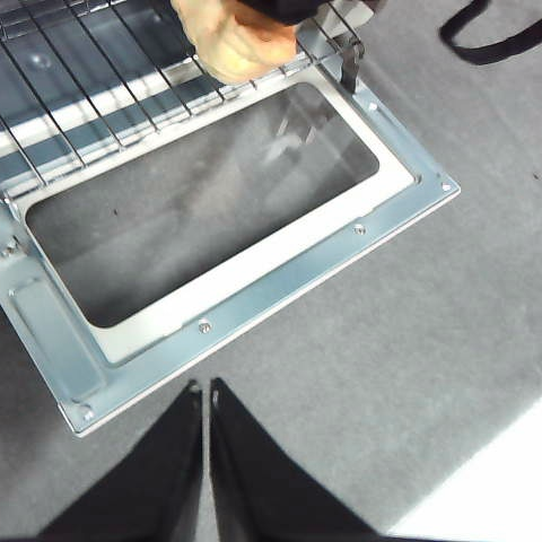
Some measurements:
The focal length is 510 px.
Query: What is the remaining forward travel for the fingers to reach the bread at (233, 40)?
Result: 7.8 inches
Query: Is the tool tip left of the bread at (233, 40)?
Result: yep
Query: Tell me whether the bread at (233, 40) is above or below the gripper axis in the wrist view, and how far.
Result: up: 3.6 inches
